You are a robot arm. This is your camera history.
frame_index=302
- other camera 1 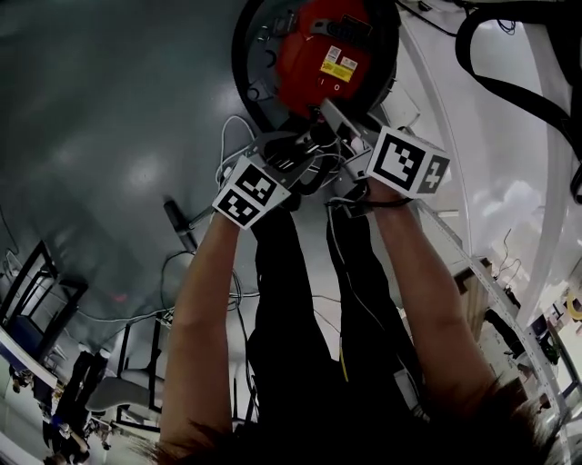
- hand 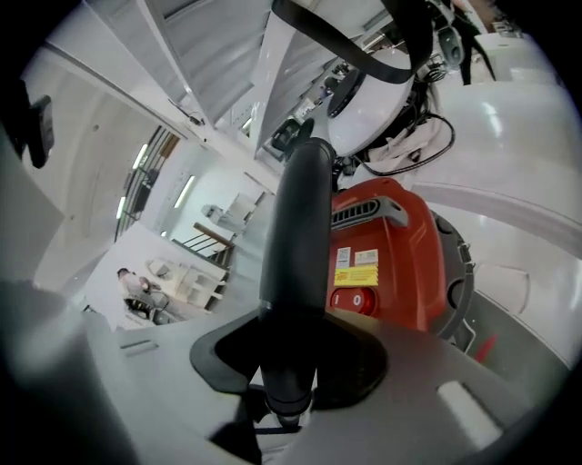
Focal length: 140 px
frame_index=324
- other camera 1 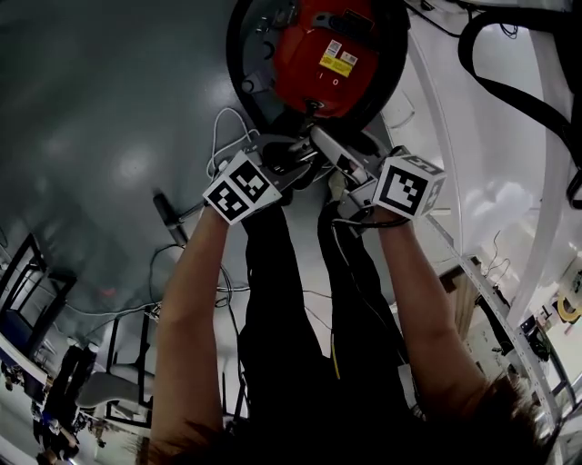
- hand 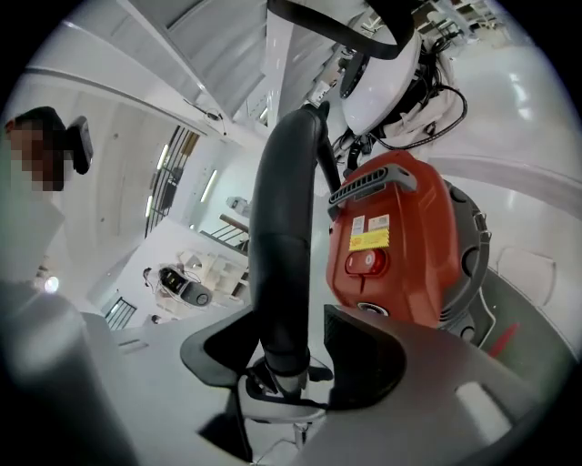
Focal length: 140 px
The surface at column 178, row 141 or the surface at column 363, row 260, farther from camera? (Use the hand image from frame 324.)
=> surface at column 178, row 141
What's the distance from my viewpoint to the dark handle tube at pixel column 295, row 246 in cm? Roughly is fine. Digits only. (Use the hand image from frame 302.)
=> 8
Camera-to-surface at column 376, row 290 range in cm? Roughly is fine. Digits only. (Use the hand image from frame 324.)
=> 14
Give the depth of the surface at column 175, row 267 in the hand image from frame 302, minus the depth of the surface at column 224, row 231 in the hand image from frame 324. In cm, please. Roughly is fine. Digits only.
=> -187
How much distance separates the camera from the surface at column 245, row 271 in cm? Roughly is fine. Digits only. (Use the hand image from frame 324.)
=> 272
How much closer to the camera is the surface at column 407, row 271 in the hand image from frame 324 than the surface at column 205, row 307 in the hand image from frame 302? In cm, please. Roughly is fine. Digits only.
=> 218
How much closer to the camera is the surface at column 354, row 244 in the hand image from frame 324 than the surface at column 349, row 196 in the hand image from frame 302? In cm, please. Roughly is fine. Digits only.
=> 5
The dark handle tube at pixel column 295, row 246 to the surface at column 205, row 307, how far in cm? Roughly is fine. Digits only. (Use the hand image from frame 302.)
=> 314
